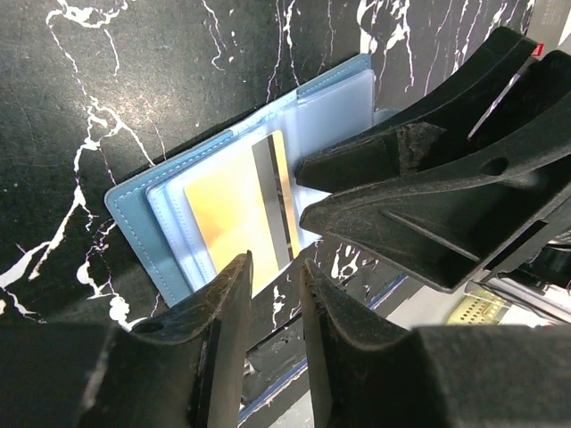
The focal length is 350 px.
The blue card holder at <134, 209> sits 134 millimeters from the camera.
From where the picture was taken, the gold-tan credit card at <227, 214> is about 161 millimeters away.
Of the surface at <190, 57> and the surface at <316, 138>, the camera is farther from the surface at <316, 138>.
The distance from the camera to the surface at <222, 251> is 169 millimeters.
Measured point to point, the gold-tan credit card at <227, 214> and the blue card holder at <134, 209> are 42 millimeters apart.
